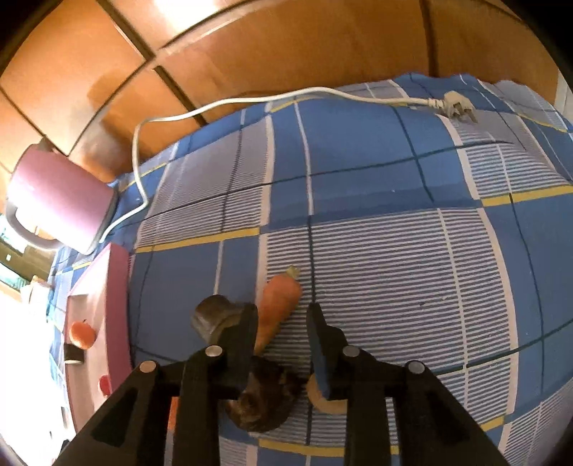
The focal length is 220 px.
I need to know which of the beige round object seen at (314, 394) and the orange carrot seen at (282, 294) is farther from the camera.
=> The orange carrot
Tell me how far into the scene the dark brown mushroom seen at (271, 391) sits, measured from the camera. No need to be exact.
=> 96 millimeters
